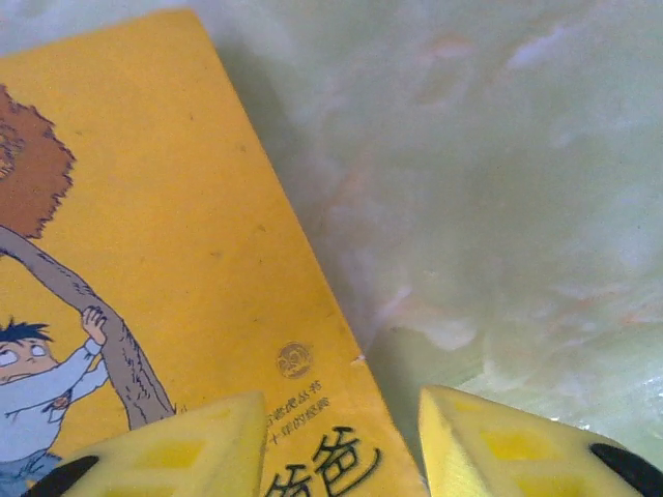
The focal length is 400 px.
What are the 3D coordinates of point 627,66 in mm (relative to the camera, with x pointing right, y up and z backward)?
(66, 41, -91)

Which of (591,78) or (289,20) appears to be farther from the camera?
(289,20)

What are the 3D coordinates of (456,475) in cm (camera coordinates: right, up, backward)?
(2.1, -3.8, -6.7)

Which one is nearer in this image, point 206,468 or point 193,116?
point 206,468

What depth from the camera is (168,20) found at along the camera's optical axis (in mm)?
113

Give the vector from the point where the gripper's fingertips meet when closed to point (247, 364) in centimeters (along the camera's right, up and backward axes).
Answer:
(-2.6, 0.4, -1.9)

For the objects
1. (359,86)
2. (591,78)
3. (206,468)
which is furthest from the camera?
(359,86)

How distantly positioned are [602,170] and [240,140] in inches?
3.68

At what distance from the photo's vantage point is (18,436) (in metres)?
0.100

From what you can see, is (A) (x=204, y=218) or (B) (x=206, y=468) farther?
(A) (x=204, y=218)

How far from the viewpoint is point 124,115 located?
0.363 ft

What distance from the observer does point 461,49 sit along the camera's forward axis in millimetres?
103

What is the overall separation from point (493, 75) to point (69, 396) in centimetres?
13.7

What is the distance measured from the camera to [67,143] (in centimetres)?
10.8

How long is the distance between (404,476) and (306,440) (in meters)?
0.031

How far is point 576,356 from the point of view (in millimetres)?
103

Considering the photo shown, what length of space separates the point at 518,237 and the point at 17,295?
0.130 meters

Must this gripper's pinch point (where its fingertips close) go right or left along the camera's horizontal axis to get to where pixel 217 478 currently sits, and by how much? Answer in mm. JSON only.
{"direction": "left", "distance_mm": 19}

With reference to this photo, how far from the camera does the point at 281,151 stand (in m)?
0.127

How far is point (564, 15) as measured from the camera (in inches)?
3.69

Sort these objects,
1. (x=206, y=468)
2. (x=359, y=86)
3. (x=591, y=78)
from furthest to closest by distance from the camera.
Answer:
(x=359, y=86) → (x=591, y=78) → (x=206, y=468)

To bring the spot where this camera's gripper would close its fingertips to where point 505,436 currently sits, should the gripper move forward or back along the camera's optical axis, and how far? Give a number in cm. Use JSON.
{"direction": "back", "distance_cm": 2.2}

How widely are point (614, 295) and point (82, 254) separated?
13.7 centimetres

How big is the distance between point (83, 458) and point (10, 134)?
0.292ft

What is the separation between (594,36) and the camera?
92 millimetres

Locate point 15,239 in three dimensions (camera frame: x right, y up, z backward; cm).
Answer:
(-8.3, 0.2, -10.4)

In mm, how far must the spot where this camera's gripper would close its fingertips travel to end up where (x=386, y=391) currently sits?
36
